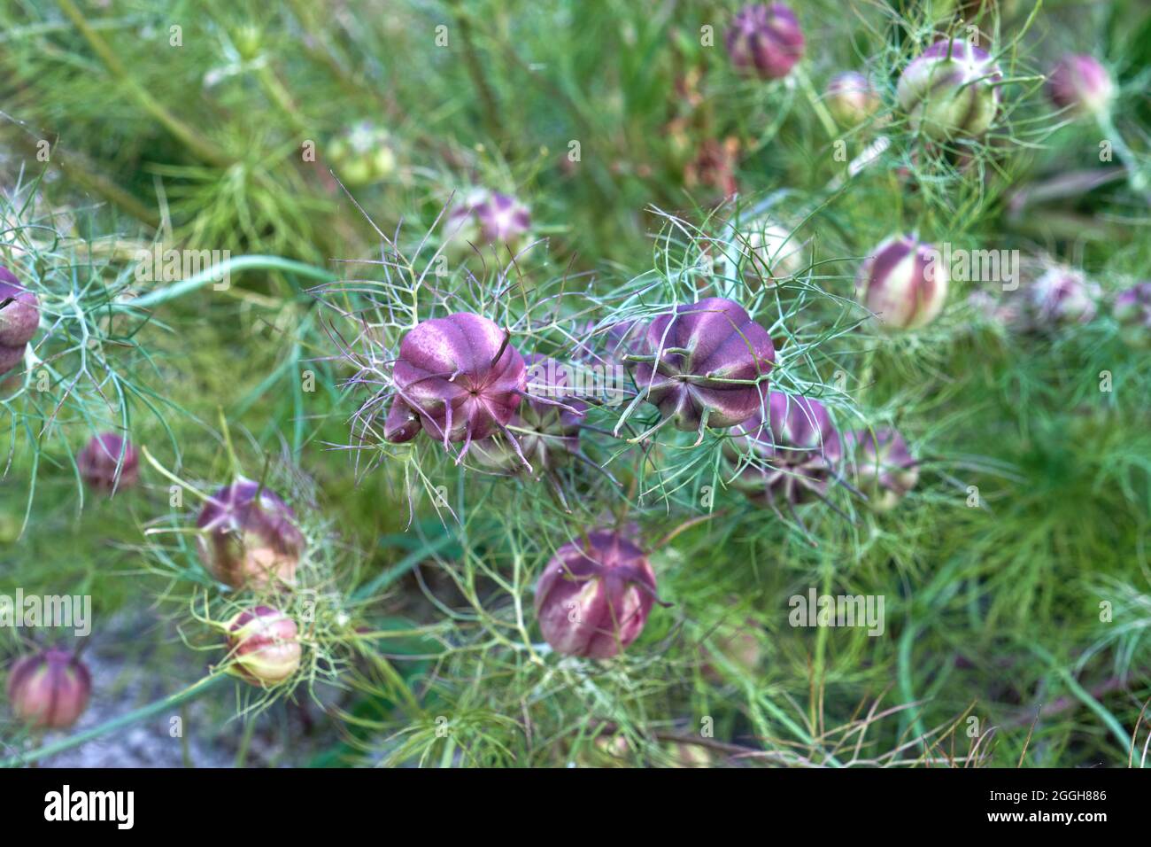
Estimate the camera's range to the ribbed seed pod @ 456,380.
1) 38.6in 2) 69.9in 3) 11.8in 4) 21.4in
3
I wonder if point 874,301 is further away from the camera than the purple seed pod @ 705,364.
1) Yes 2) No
1
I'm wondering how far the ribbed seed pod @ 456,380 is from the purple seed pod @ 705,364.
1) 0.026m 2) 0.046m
2
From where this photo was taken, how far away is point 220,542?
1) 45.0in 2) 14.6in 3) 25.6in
2
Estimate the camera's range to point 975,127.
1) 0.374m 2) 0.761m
1
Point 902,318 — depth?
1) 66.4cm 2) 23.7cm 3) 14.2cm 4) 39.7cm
4
